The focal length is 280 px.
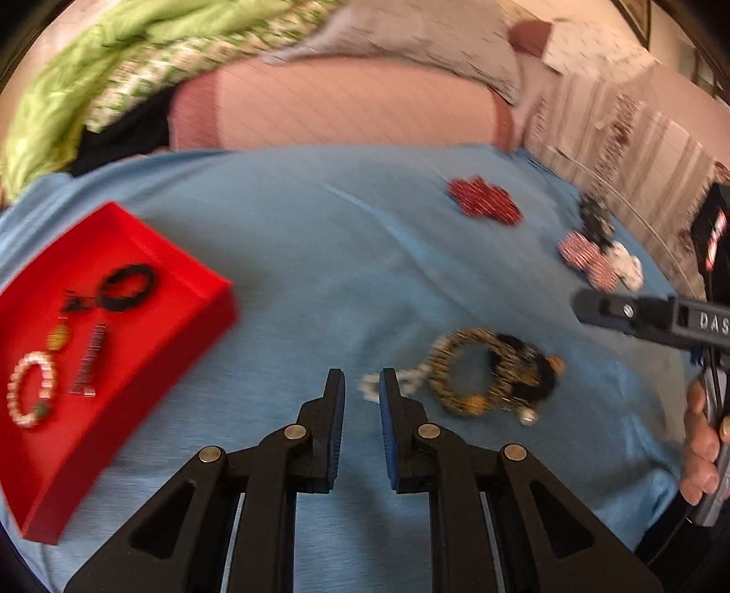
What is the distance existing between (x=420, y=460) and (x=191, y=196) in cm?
35.2

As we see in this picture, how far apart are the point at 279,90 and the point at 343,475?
544 millimetres

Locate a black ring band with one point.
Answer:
[127,288]

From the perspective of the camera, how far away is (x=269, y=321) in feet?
0.59

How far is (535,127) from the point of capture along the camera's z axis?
0.53 meters

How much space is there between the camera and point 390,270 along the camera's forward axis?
22.8cm

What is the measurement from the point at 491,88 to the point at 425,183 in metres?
0.50

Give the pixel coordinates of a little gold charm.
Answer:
(58,340)

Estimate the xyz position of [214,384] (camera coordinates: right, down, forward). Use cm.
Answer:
(-8.7, 4.7, 14.4)

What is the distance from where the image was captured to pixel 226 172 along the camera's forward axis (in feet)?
1.06

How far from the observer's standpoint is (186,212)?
0.25 m

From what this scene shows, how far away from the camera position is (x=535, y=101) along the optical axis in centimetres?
50.6

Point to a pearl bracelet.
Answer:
(30, 395)

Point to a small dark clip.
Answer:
(96, 344)

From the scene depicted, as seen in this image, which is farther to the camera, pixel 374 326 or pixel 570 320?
pixel 570 320

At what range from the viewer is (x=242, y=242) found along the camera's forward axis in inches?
9.00

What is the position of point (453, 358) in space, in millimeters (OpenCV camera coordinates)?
(59, 35, 176)

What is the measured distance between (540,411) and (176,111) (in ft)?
2.17

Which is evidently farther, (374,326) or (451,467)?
(374,326)

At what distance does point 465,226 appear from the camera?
297mm

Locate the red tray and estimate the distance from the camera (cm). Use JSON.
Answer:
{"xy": [171, 304], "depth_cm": 17.1}

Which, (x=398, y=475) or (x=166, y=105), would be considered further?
(x=166, y=105)
